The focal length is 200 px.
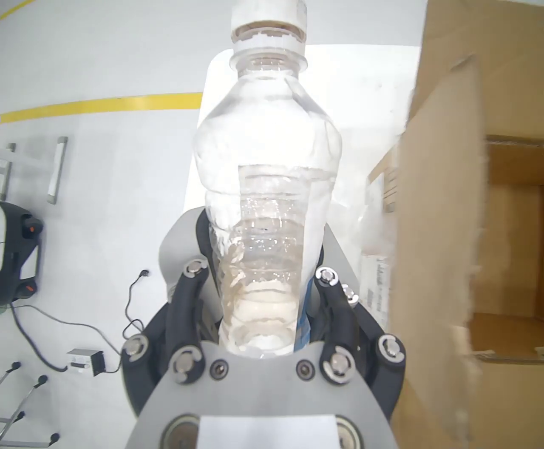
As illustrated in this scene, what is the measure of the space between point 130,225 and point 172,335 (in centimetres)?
137.0

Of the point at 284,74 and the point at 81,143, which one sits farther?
the point at 81,143

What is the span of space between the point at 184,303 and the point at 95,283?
158.1 centimetres

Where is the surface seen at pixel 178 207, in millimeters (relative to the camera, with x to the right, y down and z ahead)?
(-489, -112, 1143)

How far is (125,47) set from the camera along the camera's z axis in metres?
1.280

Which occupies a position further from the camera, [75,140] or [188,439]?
[75,140]

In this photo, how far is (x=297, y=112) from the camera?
0.074 meters

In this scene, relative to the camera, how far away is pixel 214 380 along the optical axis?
55 mm

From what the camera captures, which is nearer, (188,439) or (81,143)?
(188,439)

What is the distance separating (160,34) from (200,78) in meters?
0.501

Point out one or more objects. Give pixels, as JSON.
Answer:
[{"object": "clear plastic bottle", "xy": [266, 162]}]

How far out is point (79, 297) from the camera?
1245 millimetres

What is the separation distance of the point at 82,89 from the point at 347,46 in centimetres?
185.5

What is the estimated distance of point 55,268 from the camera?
1299 mm

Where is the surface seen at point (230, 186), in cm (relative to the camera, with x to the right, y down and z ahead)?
(-1.4, -1.6, 8.1)

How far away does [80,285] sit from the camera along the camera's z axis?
124.9 centimetres

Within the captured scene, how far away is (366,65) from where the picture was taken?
1.234ft

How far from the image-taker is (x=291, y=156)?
0.246 ft
